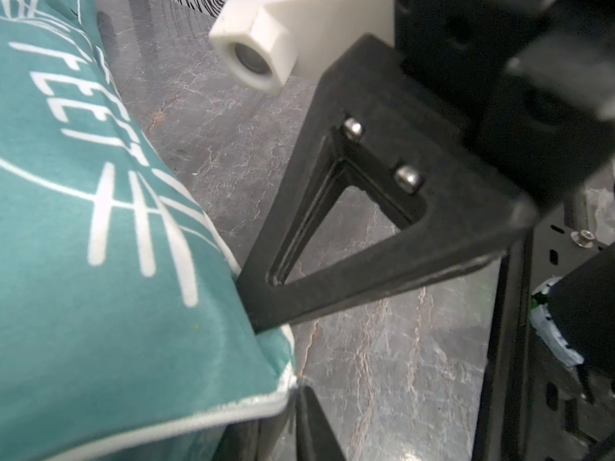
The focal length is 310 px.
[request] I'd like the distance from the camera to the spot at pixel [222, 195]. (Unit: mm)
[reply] 243 mm
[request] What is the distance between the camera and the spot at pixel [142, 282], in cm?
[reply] 7.7 cm
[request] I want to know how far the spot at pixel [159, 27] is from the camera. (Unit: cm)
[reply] 42.0 cm
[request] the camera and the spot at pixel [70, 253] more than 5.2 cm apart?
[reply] yes
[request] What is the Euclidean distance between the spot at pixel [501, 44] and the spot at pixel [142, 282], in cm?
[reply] 9.6 cm
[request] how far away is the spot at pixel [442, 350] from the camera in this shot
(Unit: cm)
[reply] 20.0 cm
